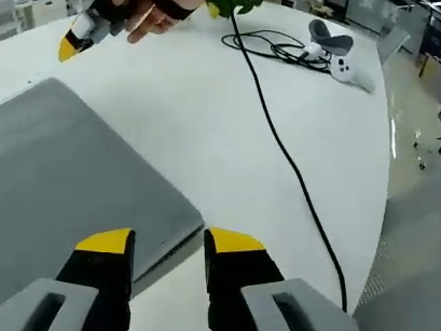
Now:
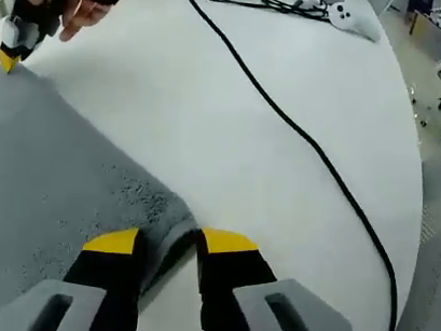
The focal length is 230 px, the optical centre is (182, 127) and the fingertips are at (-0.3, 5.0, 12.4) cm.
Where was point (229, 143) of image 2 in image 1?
[236, 172]
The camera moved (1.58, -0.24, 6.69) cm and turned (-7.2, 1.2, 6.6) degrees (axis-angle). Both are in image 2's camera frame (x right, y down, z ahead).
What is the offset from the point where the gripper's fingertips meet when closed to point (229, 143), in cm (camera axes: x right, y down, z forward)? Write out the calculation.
Match in image 1: (236, 172)
Lens distortion: small
Corrected for the turn = (236, 172) rotated by (7.2, -1.2, -6.6) degrees = (233, 136)
Parallax in y = 136 - 143 = -7 px, too small to triangulate
Estimated depth ≈ 17.4 cm
Right of the camera = (x - centre x) * depth / focal length = (229 - 182) * 17.4 / 230 = 3.6 cm
Down from the camera = (y - centre y) * depth / focal length = (143 - 127) * 17.4 / 230 = 1.2 cm
From the fingertips = (right, down, depth) - fingertips = (3.6, 1.2, 17.4) - (-0.3, 5.0, 12.4) = (3.9, -3.8, 5.0) cm
Would the fingertips close on that exact spot? no
